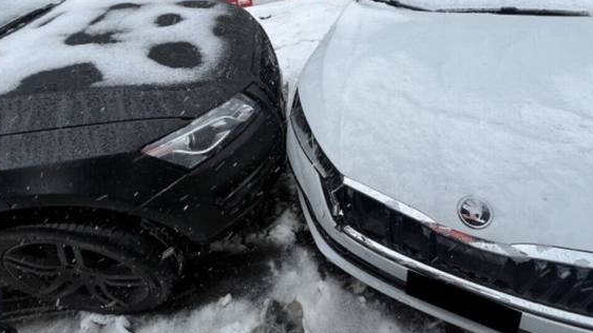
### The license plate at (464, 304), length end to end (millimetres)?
I make the license plate at (464, 304) about 329 mm.

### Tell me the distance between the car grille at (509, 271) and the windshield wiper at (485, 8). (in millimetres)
That's roughly 1058 mm.

